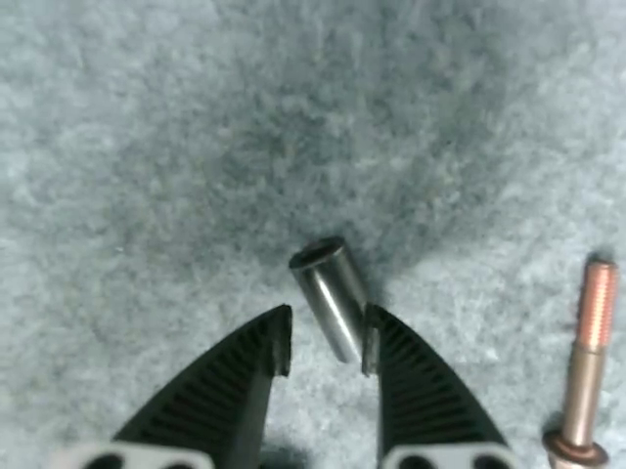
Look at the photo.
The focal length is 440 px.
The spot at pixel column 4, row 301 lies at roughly 16cm from the camera.
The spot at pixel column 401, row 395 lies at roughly 9cm from the camera.
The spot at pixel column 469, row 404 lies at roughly 9cm from the camera.
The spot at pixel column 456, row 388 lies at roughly 9cm from the camera.
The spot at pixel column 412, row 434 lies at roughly 8cm from the camera.
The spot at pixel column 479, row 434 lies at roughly 8cm from the camera.
